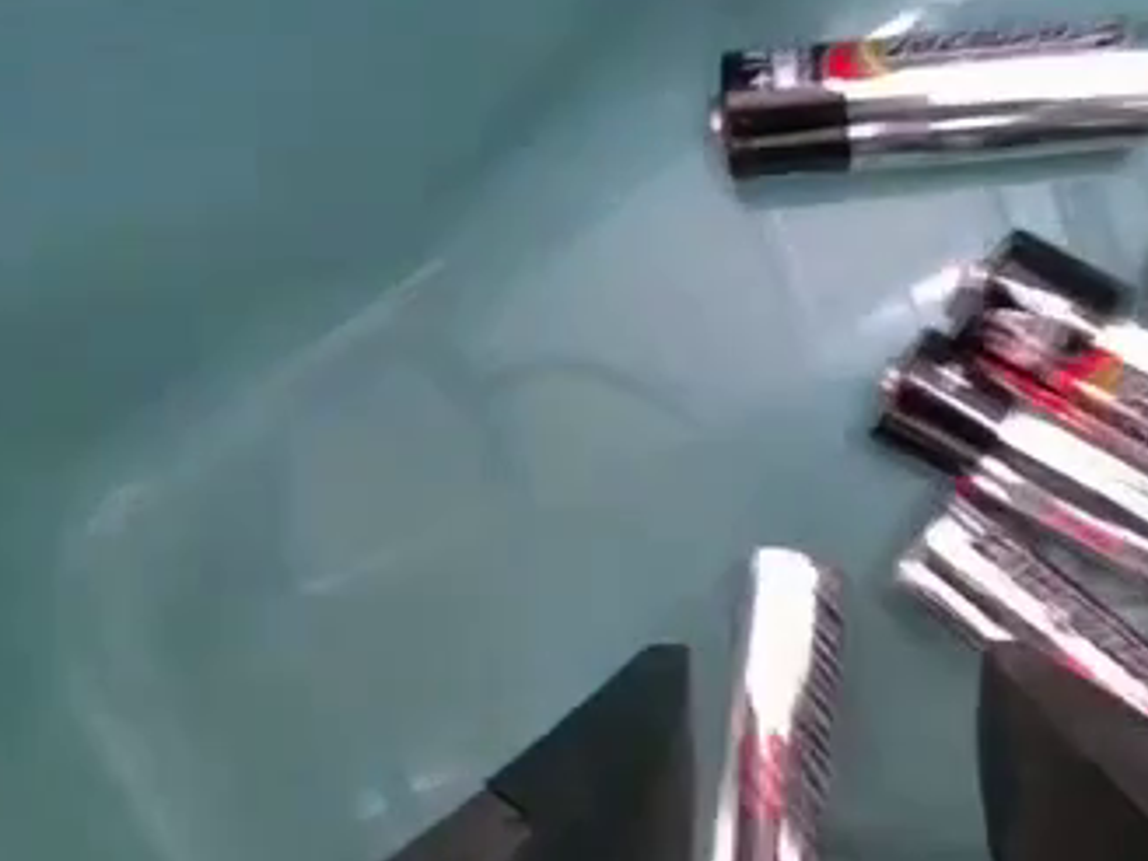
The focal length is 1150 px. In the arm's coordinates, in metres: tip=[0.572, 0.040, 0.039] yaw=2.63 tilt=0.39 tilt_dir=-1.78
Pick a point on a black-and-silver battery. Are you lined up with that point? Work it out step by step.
Black-and-silver battery: pixel (918, 96)
Spot straight below the gripper: (832, 670)
Gap right in the picture ≈ 0.010 m
Gap up in the picture ≈ 0.064 m
Picture right, in the arm's axes = (cos(yaw), sin(yaw)) = (cos(2.63), sin(2.63)) = (-0.872, 0.490)
Picture up, in the arm's axes = (-sin(yaw), cos(yaw)) = (-0.490, -0.872)
Move = gap right * picture right + gap up * picture up = 0.010 * (-0.872, 0.490) + 0.064 * (-0.490, -0.872) = (-0.040, -0.051) m
Goal = tip + move = (0.572, 0.040) + (-0.040, -0.051) = (0.532, -0.011) m
Length of the move = sqrt((-0.040)^2 + (-0.051)^2) = 0.065 m
Lined up (within 0.02 m)? 0.065 >= 0.02, so no
